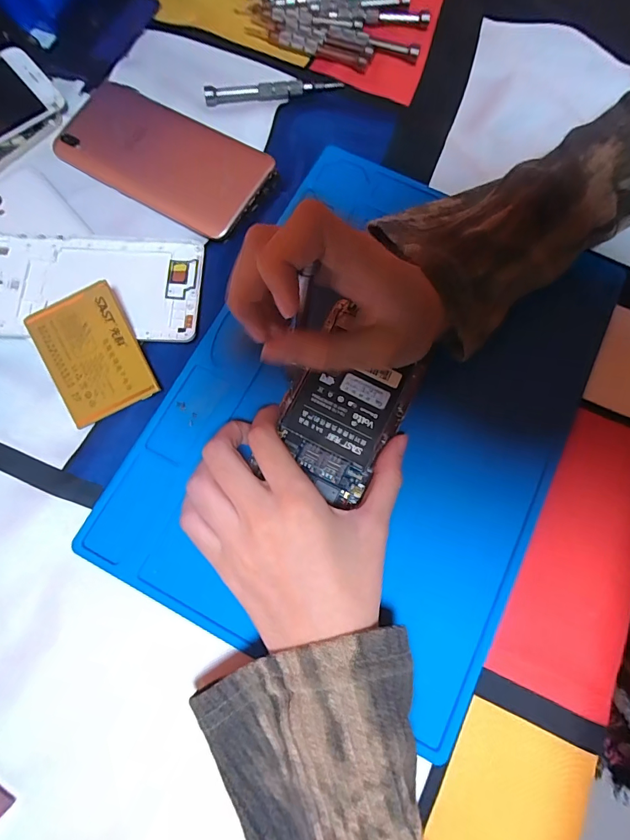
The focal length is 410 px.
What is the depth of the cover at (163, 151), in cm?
28.9
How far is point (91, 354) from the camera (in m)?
0.243
